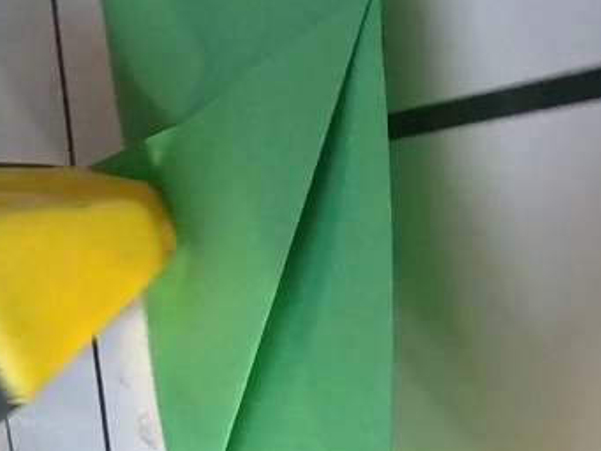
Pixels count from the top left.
Looking at this photo, is the spot at pixel (321, 314) farther from the camera than the spot at pixel (457, 210)?
Options: No | Yes
=> Yes
Guess how far the spot at pixel (593, 323) is from the lens.
Options: 8.0 cm | 5.7 cm
=> 8.0 cm
Depth of the spot at pixel (78, 50) from the viewer?
Options: 34.3 cm | 19.2 cm | 61.3 cm | 109.5 cm
=> 19.2 cm
Which one is more in the foreground, the spot at pixel (314, 421) or the spot at pixel (462, 381)?
Options: the spot at pixel (462, 381) | the spot at pixel (314, 421)
=> the spot at pixel (462, 381)
The spot at pixel (321, 314) to the spot at pixel (593, 323), how far?
Options: 3.0 cm | 5.1 cm
=> 5.1 cm
For this image, determine the depth of the spot at pixel (161, 214).
Options: 14.4 cm | 21.2 cm | 31.2 cm | 45.9 cm
=> 14.4 cm
Could you work out the distance between the spot at pixel (462, 381) and the spot at pixel (457, 210)?
Options: 1.1 cm | 5.4 cm | 2.5 cm | 11.9 cm
=> 2.5 cm
What's the length of the vector from the spot at pixel (161, 214) to the spot at pixel (78, 50)?
Options: 3.4 cm | 7.2 cm | 1.6 cm
=> 7.2 cm
